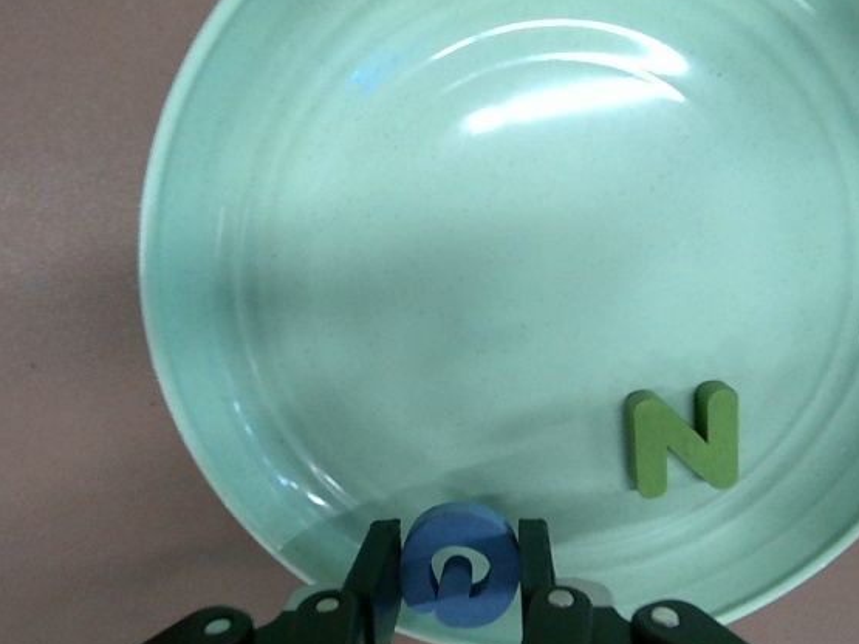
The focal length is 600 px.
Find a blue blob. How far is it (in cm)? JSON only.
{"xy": [460, 602], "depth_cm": 14.4}
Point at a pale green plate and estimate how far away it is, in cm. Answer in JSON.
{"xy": [468, 200], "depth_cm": 15.3}
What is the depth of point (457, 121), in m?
0.148
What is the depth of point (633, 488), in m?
0.175
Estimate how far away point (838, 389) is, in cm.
16.4
